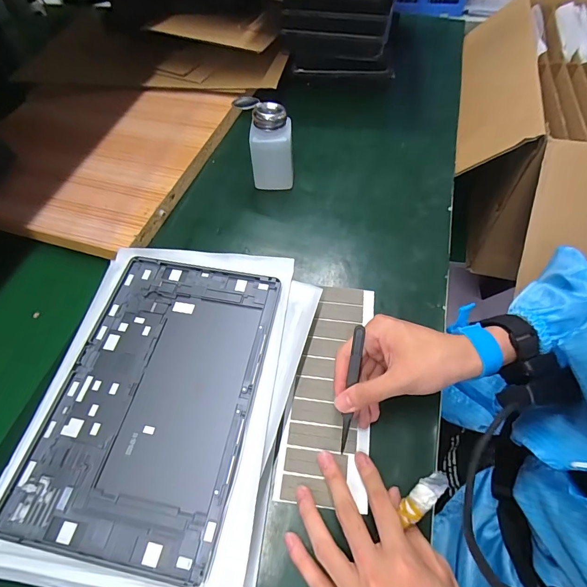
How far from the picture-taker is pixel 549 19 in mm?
643

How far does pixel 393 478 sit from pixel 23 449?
12.36 inches

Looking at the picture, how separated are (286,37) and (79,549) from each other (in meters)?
0.682

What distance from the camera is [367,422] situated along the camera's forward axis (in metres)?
0.335

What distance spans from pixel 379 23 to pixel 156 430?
0.621 m

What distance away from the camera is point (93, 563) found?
259 millimetres

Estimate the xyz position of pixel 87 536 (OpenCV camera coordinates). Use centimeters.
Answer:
(-15.0, 17.6, 27.0)

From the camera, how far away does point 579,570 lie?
0.257 meters

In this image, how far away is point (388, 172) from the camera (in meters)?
0.521

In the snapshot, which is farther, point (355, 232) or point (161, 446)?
point (355, 232)

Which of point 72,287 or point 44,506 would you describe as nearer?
point 44,506

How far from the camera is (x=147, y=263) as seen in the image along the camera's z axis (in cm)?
39.3

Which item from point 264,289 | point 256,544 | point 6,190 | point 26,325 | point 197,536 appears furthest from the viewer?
point 6,190

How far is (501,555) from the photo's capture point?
36.8 cm

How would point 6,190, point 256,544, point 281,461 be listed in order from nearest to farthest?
1. point 256,544
2. point 281,461
3. point 6,190

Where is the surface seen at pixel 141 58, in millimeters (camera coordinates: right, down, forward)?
(-259, -402, 613)

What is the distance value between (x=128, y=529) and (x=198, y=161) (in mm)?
439

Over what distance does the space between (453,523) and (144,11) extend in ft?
2.795

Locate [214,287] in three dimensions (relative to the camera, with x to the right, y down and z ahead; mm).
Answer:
(-82, -7, 379)

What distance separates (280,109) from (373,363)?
0.312 metres

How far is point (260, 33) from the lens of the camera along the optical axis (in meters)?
0.587

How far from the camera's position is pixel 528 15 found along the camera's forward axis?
0.657 metres

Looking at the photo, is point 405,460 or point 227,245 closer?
point 405,460
